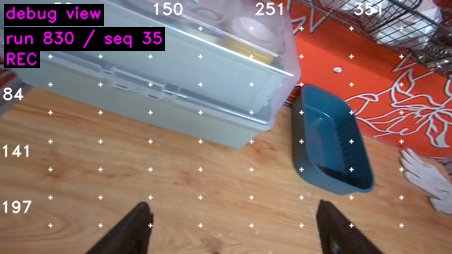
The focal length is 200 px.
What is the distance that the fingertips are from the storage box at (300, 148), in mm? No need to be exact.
About 348 mm.
